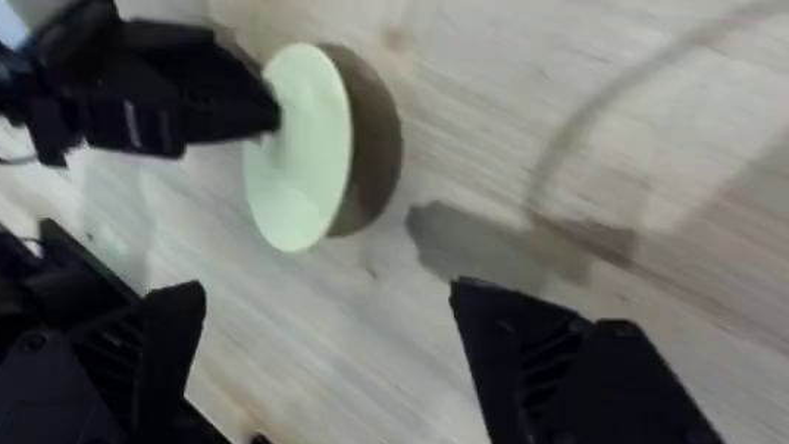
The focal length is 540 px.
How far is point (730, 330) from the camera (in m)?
0.218
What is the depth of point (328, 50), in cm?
29.8
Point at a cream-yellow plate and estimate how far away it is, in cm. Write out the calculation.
Position in the image: (297, 160)
Endpoints: (298, 44), (298, 250)
Span in the image = 250 - 44 = 206 px
Real span: about 11.3 cm
Distance = focal length * real span / span in the image = 540 * 11.3 / 206 = 29.6 cm
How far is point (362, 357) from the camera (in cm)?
35.1
